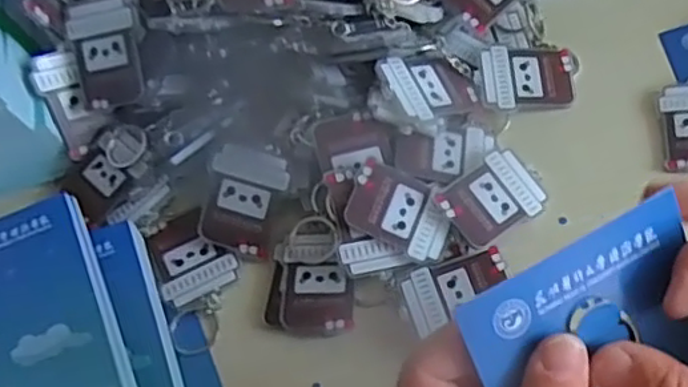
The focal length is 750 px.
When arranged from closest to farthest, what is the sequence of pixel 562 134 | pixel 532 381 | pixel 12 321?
1. pixel 532 381
2. pixel 12 321
3. pixel 562 134

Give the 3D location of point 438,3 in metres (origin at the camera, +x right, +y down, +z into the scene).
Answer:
(0.052, -0.097, 0.403)

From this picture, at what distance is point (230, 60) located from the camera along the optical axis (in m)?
0.401

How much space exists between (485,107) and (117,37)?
0.187 metres

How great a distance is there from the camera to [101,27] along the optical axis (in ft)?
1.361

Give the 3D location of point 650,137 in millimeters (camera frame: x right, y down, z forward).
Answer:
(164, -30, 386)

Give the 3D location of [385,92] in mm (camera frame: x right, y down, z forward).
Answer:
(23, -49, 387)

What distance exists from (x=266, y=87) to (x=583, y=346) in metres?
0.239

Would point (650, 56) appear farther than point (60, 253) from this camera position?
Yes

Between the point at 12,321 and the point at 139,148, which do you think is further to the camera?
the point at 139,148

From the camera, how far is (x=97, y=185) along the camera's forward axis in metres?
0.418

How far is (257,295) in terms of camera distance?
15.08 inches

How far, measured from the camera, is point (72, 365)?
34.1cm

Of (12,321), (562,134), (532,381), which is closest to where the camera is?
(532,381)

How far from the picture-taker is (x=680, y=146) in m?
0.376

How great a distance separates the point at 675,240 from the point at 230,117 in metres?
0.246

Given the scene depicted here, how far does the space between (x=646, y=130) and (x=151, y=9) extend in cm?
26.1

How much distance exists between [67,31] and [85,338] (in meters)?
0.162

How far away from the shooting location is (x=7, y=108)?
39.8cm

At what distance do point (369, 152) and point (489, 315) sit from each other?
7.38 inches

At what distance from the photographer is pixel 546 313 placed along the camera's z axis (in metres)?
0.213

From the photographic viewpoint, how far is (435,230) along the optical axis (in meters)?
0.371

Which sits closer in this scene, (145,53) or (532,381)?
(532,381)
